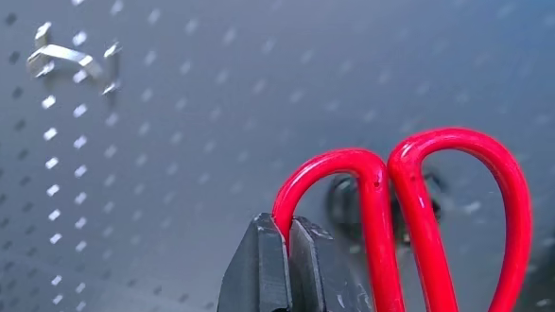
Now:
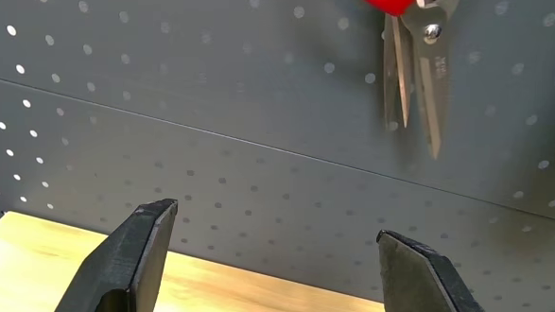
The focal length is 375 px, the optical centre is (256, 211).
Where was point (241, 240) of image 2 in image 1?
out of view
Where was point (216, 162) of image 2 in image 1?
out of view
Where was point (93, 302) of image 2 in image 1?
on the gripper
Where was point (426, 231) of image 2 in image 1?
out of view
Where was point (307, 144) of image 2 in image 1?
out of view
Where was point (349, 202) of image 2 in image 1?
out of view
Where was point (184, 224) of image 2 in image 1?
out of view
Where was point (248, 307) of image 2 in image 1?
out of view
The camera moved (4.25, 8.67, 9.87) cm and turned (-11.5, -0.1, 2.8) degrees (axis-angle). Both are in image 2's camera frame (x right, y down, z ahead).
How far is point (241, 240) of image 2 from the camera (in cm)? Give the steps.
Same point in image 1: out of view, so can't triangulate
Depth by eye ~ 30.0 cm
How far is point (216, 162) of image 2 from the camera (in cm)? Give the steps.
Same point in image 1: out of view, so can't triangulate
Depth by eye ~ 25.7 cm
